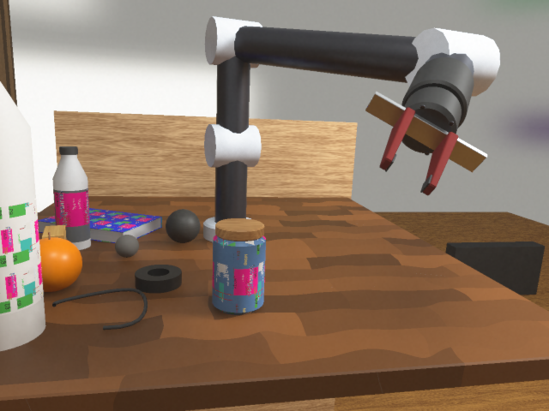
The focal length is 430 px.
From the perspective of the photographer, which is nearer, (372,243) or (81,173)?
(81,173)

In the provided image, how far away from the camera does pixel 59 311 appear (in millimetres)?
550

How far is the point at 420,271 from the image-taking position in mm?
751

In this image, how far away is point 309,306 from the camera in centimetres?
59.2

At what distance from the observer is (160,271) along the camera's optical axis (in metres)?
0.66

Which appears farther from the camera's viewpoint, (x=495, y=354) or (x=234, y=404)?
(x=495, y=354)

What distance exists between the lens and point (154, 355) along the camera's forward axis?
1.509 feet

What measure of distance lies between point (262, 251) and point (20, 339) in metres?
0.29

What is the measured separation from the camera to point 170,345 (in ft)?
1.58

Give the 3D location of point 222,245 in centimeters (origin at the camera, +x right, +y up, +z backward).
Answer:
(-6.5, -5.0, -54.0)

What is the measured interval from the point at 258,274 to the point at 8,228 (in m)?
0.28

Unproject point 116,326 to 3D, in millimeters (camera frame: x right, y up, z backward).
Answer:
(-187, -143, -510)

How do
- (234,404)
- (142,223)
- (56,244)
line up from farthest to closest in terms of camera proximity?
(142,223), (56,244), (234,404)

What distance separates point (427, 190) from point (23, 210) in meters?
0.41

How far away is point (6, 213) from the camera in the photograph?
17.15 inches

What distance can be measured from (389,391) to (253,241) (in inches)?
9.01

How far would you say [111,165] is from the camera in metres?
1.24
